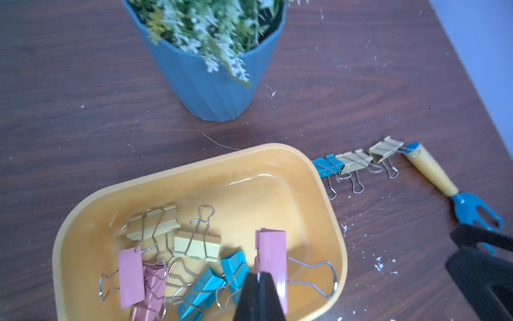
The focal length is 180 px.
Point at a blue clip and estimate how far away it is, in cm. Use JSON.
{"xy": [234, 262], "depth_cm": 21.0}
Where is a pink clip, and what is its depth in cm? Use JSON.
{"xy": [129, 259], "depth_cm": 18.6}
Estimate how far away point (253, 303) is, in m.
0.074
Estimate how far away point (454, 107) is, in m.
0.363
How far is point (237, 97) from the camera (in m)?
0.191
